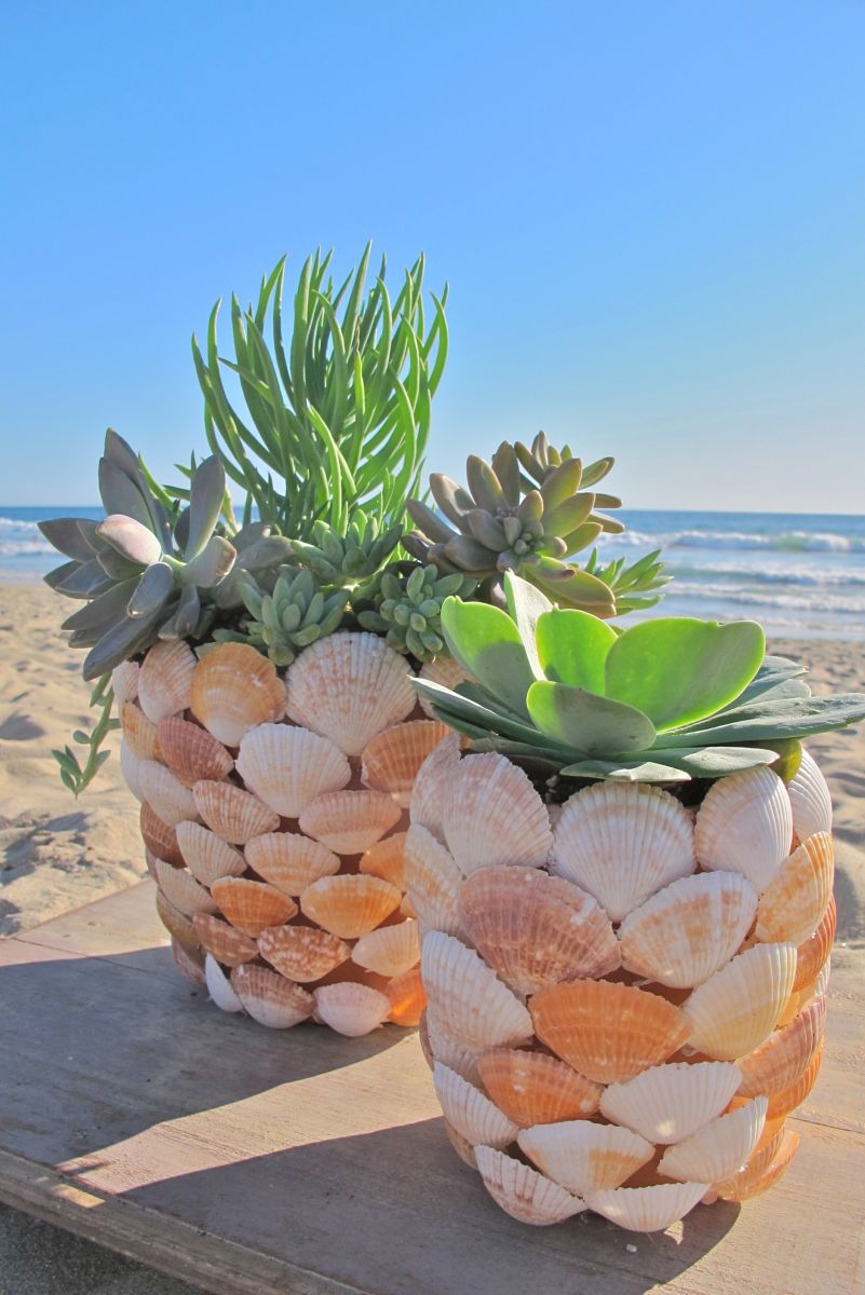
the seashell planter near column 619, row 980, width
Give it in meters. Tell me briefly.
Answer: 0.138 m or so.
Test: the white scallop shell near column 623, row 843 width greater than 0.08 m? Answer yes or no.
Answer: no
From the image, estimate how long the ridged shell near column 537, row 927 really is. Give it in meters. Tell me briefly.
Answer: Best guess, 0.056 m.
